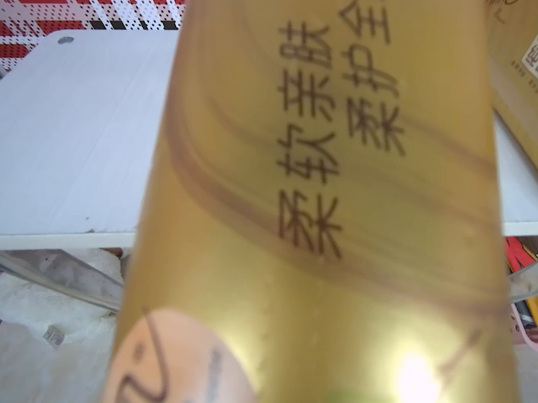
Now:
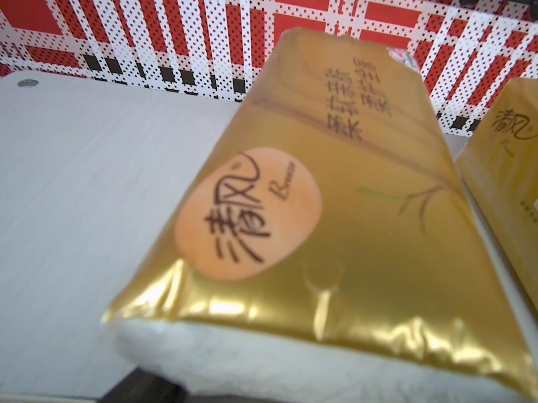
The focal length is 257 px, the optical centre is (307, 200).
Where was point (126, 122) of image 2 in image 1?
[156, 59]
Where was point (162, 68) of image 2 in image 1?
[165, 22]
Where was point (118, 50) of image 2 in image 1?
[121, 10]
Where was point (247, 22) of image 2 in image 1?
out of view
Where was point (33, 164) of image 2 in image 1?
[95, 99]
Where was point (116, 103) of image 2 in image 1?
[143, 45]
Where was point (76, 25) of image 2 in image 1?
out of view
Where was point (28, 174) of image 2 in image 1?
[94, 106]
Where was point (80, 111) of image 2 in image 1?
[115, 55]
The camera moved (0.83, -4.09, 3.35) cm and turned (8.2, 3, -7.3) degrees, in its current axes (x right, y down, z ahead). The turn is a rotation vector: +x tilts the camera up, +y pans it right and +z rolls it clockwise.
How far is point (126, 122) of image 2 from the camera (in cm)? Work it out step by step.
In image 1: (156, 59)
Lens distortion: small, but non-square pixels can throw off triangulation
Estimated depth: about 18.5 cm
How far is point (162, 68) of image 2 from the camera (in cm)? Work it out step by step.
In image 1: (165, 22)
Lens distortion: small, but non-square pixels can throw off triangulation
Estimated depth: about 39.4 cm
